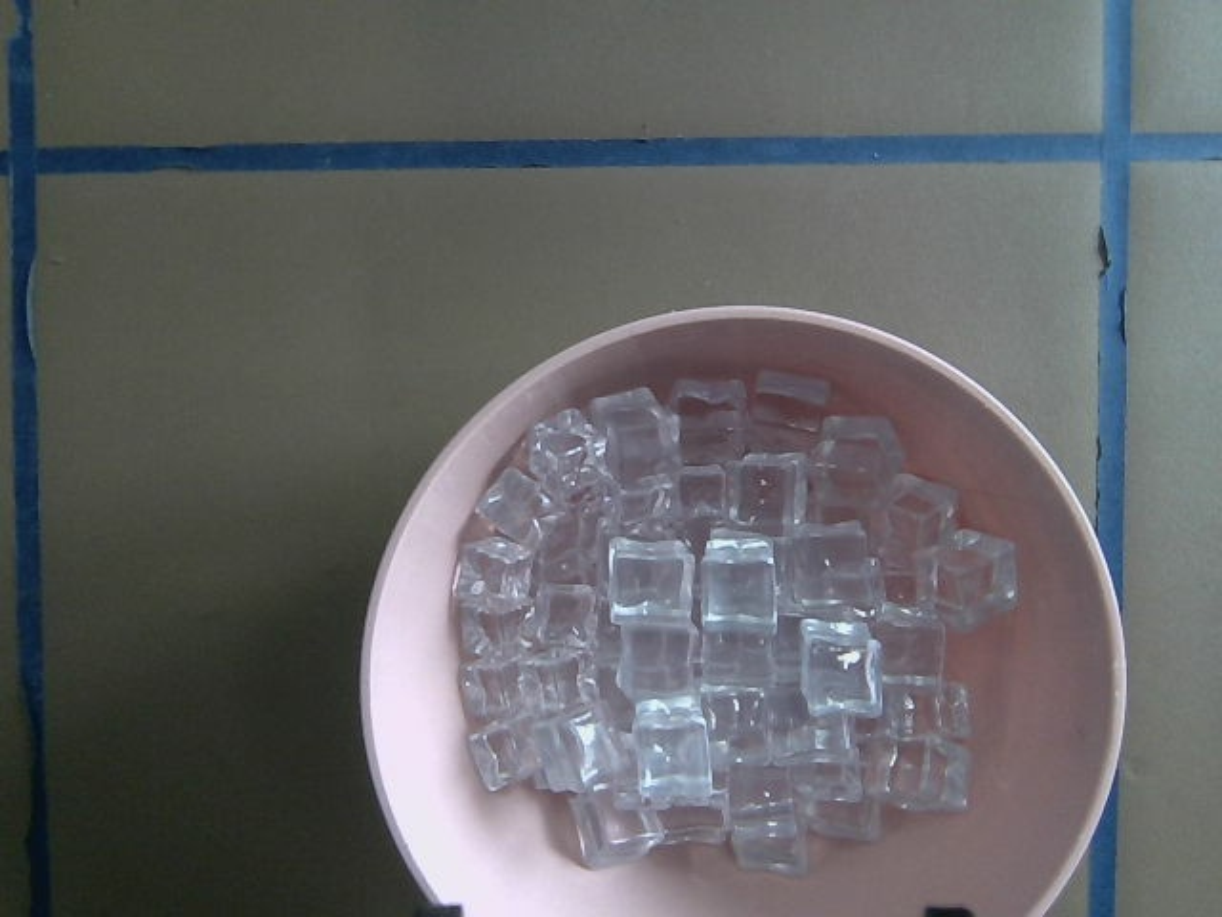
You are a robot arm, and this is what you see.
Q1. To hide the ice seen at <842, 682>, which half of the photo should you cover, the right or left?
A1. Right

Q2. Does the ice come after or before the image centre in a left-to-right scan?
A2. After

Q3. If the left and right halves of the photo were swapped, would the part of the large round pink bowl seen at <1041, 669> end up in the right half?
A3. No

